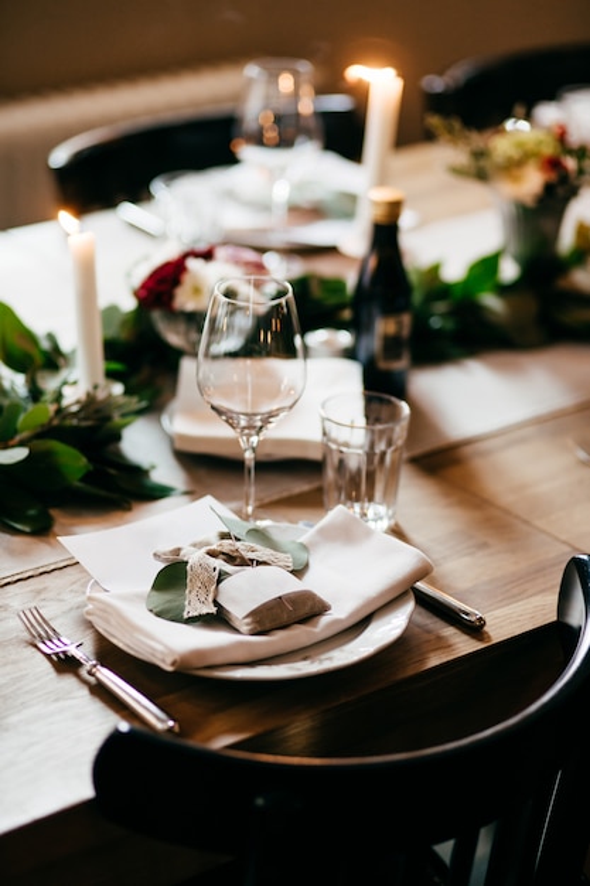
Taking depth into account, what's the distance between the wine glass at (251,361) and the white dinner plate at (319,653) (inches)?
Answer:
Approx. 10.4 in
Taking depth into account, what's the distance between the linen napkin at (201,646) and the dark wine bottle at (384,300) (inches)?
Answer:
Approx. 23.1 in
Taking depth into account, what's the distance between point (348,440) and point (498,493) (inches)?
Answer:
Approx. 6.1 in
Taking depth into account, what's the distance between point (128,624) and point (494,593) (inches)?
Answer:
Approx. 12.3 in
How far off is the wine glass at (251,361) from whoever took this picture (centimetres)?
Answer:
Approx. 140.2 cm
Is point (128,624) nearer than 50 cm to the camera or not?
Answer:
No
